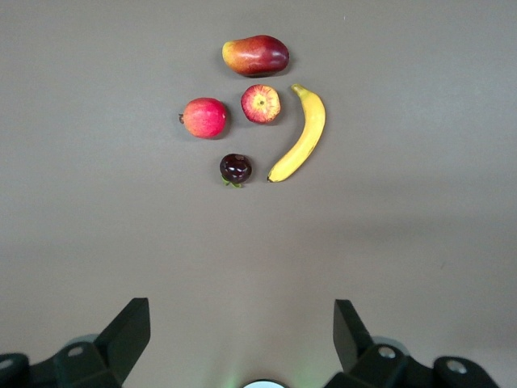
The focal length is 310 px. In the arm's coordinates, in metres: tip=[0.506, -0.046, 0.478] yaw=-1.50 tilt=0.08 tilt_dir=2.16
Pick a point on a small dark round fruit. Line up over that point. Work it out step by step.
Small dark round fruit: at (236, 166)
Where the gripper would land: (272, 197)
Gap right in the picture ~ -0.065 m
Gap up in the picture ~ 0.067 m
Picture right, in the arm's axes = (cos(yaw), sin(yaw)) = (cos(-1.50), sin(-1.50)) = (0.071, -0.997)
Picture up, in the arm's axes = (-sin(yaw), cos(yaw)) = (0.997, 0.071)
Move = gap right * picture right + gap up * picture up = -0.065 * (0.071, -0.997) + 0.067 * (0.997, 0.071) = (0.062, 0.070) m
New position = tip + move = (0.506, -0.046) + (0.062, 0.070) = (0.568, 0.024) m
Length of the move = sqrt(0.062**2 + 0.070**2) = 0.094 m
Lined up before the move (within 0.02 m)? 0.094 >= 0.02, so no
